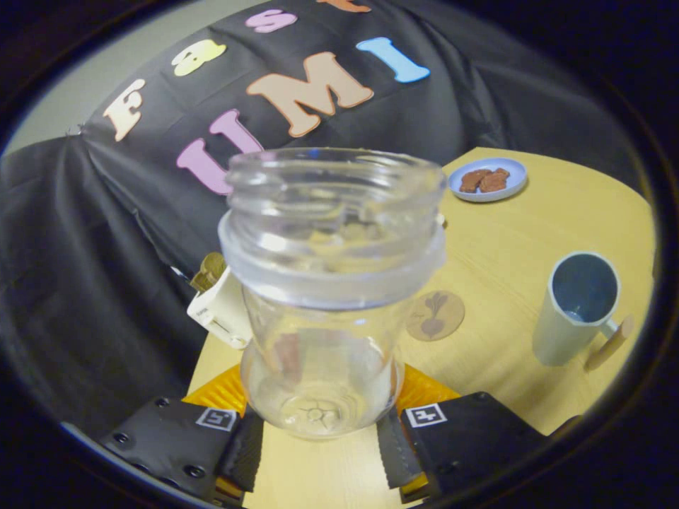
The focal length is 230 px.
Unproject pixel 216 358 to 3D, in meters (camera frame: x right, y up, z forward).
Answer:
(-0.298, -0.291, 0.458)

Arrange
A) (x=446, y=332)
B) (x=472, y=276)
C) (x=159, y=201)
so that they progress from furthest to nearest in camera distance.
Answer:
(x=159, y=201)
(x=472, y=276)
(x=446, y=332)

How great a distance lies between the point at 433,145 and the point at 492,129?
330 mm

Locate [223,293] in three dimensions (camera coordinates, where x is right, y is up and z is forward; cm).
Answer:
(-20.9, -8.1, 37.8)

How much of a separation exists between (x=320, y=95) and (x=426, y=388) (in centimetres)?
85.2

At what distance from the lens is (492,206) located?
15.23 inches

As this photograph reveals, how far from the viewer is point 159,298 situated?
0.65 meters

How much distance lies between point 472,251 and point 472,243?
0.075 ft

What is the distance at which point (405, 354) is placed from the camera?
252mm

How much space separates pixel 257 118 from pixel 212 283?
617 mm

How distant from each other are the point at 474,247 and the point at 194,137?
89.7cm

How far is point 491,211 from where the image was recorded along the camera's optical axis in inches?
14.89

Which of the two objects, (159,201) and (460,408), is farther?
(159,201)

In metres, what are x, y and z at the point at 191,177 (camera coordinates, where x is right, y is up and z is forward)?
(-0.518, 0.322, 0.661)

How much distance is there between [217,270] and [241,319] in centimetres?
13.1

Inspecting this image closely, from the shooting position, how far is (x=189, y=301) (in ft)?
2.45

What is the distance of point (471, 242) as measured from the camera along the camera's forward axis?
1.145 feet

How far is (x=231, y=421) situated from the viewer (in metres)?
0.06

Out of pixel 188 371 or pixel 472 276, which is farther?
pixel 188 371

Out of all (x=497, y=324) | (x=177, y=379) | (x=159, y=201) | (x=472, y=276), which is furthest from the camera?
(x=159, y=201)

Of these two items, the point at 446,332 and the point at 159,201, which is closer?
the point at 446,332

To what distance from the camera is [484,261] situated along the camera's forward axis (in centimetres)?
29.9

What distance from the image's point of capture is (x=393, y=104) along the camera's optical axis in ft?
2.05
